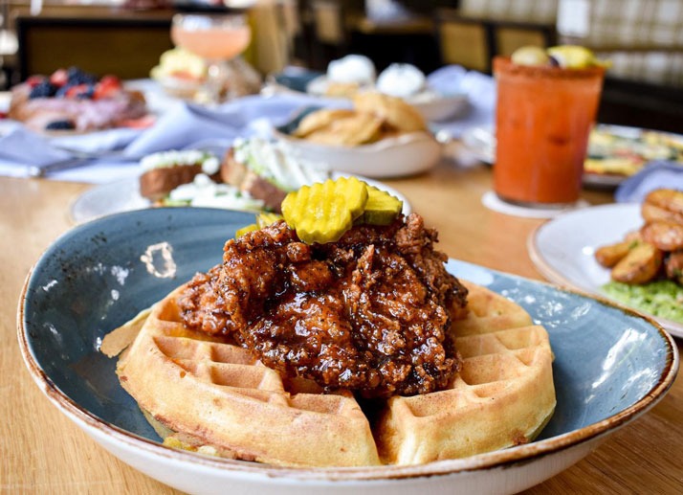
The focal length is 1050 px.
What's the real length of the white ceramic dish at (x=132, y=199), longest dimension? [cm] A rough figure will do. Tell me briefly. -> close to 25 cm
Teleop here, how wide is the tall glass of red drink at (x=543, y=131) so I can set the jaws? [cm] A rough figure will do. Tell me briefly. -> Close to 7 cm.
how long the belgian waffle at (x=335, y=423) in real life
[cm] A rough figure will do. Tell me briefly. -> around 20 cm
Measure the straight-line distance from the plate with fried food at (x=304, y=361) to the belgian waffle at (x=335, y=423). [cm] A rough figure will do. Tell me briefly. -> ~4 cm
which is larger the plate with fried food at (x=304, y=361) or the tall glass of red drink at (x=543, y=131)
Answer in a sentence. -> The plate with fried food comes out bigger.
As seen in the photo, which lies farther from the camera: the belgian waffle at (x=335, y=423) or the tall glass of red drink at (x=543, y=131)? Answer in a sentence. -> That would be the tall glass of red drink.
